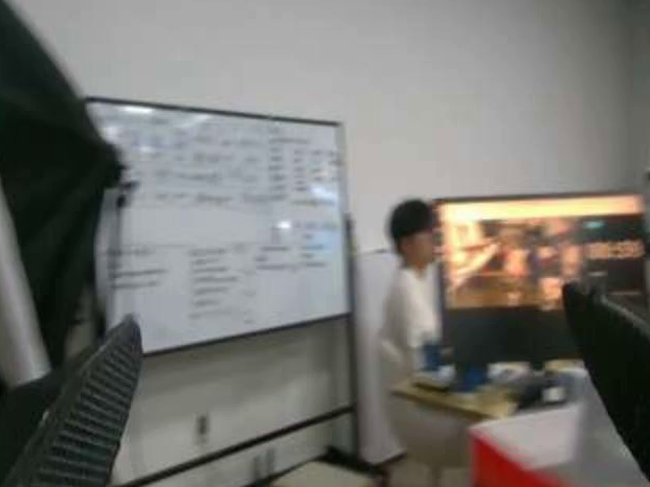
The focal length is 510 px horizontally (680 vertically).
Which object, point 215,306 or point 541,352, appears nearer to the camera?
point 541,352

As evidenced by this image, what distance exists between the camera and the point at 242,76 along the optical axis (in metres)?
2.788

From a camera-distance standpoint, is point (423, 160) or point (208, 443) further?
point (423, 160)

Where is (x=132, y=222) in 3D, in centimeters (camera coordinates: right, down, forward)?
(-86.3, -7.1, 225.0)

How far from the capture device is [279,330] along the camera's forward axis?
285.4 cm

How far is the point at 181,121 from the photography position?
2.445m

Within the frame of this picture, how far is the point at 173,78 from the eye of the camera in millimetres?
2539

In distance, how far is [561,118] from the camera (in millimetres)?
4978

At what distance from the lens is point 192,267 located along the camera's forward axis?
245.3 centimetres

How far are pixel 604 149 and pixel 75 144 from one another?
5.715 m

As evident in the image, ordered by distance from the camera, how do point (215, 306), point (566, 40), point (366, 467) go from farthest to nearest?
point (566, 40) → point (366, 467) → point (215, 306)

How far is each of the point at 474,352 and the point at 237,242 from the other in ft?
4.813

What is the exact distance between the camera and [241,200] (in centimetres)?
265.0

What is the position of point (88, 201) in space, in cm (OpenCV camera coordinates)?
(-50.3, -6.7, 106.4)

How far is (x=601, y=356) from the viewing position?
102 millimetres

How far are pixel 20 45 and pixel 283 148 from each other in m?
1.957

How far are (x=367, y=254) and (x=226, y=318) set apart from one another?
3.448 feet

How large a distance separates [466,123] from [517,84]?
0.800 metres

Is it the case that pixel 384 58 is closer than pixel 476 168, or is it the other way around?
pixel 384 58

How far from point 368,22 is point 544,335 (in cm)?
233.5

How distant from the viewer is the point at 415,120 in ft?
12.027

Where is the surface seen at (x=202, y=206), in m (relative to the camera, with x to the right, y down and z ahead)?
(-0.605, -0.135, 2.497)

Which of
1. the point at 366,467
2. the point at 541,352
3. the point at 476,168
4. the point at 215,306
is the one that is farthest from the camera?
the point at 476,168
